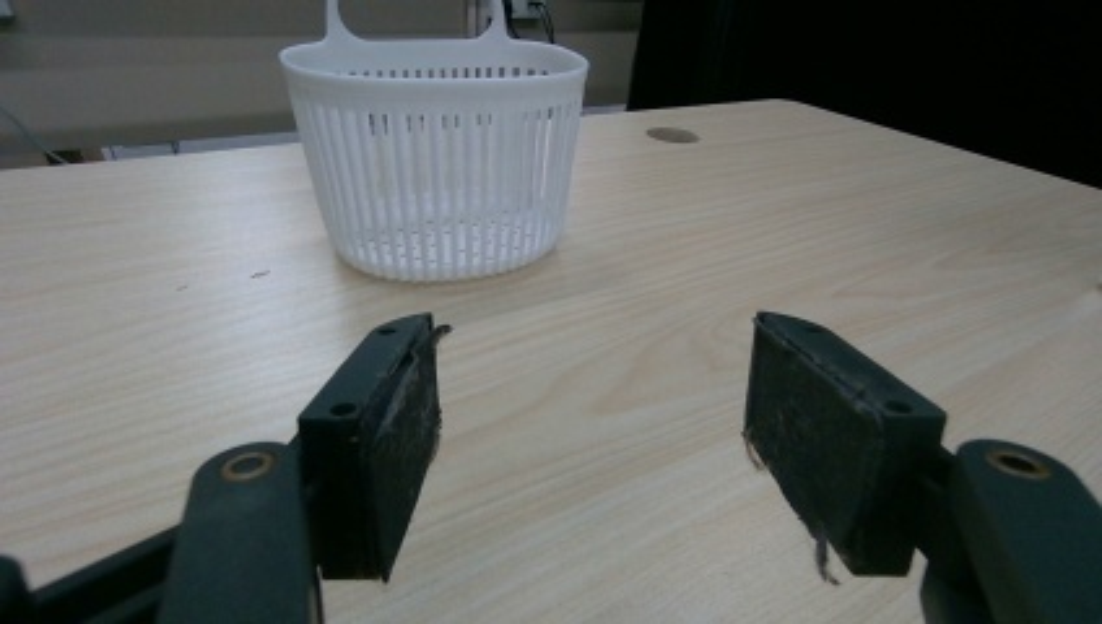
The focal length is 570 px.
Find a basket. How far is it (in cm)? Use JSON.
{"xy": [437, 120], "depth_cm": 22.1}
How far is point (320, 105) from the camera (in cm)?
22.6
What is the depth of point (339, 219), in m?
0.26
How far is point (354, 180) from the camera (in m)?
0.24
